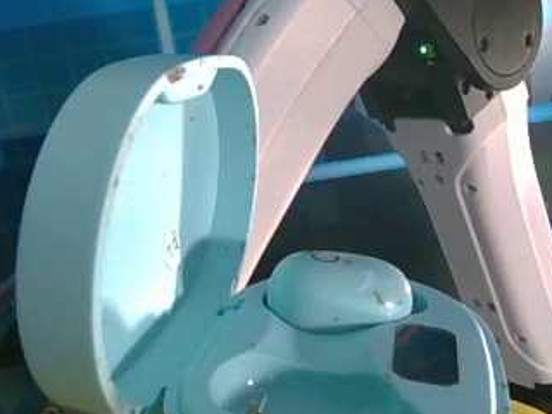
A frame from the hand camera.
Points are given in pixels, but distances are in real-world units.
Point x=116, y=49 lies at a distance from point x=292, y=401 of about 26.4 in.
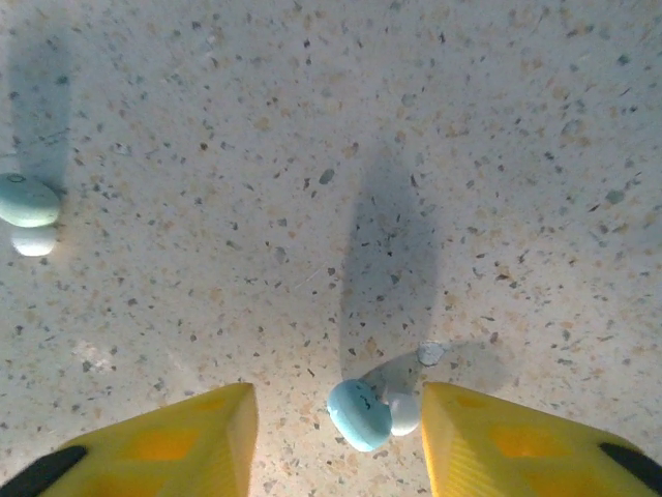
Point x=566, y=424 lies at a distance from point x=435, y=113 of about 3.5 in.
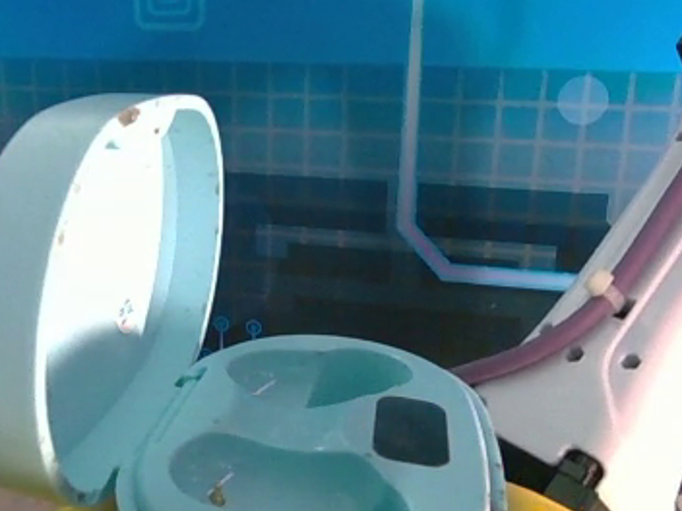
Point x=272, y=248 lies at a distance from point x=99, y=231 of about 27.3 in.
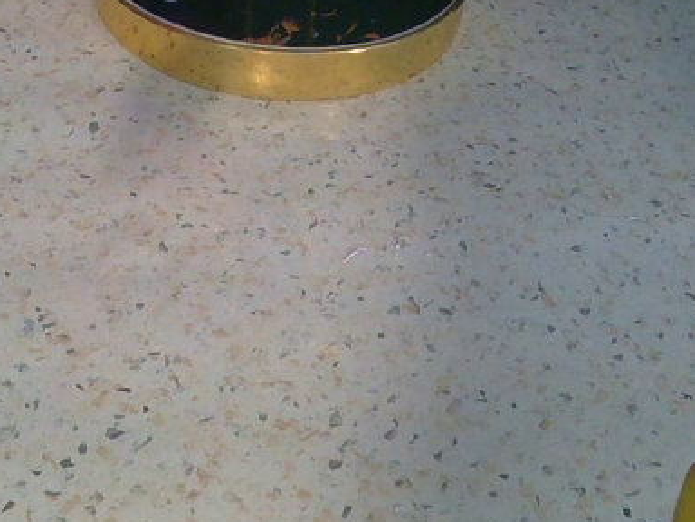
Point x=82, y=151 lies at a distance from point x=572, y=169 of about 6.5 in.
